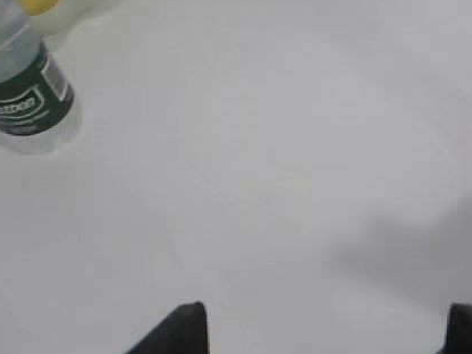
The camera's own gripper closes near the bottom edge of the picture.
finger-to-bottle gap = 31.1 cm
